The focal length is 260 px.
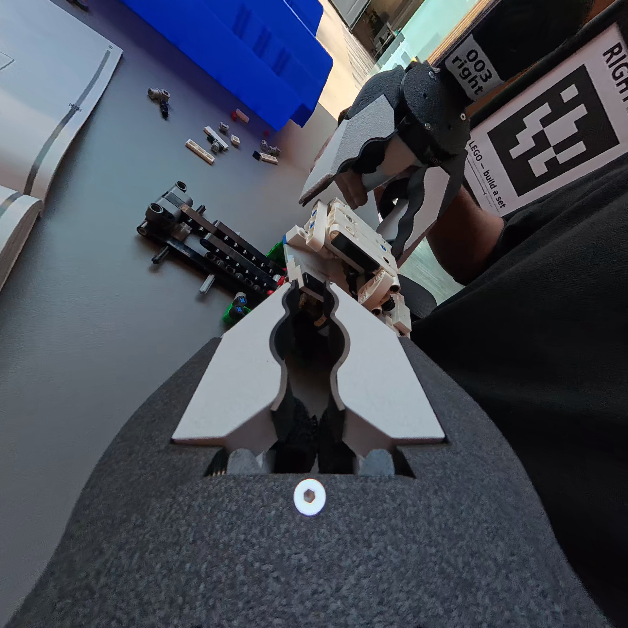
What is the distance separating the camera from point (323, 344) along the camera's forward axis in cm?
22.4

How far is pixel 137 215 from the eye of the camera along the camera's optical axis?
0.173 metres

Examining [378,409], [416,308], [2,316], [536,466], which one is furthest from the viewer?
[416,308]

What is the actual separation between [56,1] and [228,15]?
136 millimetres

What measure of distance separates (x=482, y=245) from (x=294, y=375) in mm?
342

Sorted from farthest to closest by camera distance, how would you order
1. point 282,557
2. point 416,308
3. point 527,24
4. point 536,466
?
point 416,308, point 536,466, point 527,24, point 282,557

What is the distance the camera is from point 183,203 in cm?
17.2

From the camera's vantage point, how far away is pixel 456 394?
0.246ft

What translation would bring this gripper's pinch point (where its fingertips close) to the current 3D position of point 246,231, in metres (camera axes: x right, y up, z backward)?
(-0.060, 0.059, -0.081)

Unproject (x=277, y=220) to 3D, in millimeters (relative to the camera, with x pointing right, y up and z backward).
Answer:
(-37, 96, -271)

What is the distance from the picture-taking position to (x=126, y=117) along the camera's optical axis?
0.653 feet

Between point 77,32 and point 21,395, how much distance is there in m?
0.271

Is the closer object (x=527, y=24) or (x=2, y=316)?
(x=2, y=316)

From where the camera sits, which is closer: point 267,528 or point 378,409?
point 267,528

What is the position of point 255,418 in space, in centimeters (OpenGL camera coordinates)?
(-1.5, -2.7, -6.8)

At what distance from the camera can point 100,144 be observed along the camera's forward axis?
17.6cm

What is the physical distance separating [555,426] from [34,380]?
1.084ft

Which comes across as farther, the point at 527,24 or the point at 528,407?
the point at 528,407

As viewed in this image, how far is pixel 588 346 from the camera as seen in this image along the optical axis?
0.197 metres

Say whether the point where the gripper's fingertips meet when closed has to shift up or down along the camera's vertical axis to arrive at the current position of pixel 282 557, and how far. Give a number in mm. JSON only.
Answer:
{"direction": "down", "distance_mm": 54}

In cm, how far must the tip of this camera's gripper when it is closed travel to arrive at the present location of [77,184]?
15.3

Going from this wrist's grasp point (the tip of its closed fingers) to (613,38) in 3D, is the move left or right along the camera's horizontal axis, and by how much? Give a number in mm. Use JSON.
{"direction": "right", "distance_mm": 482}

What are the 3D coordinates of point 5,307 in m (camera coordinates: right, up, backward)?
(-0.134, 0.003, -0.115)

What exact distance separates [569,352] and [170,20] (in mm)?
472

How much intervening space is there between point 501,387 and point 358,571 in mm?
276

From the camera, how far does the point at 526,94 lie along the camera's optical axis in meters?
0.500

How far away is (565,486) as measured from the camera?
0.193 metres
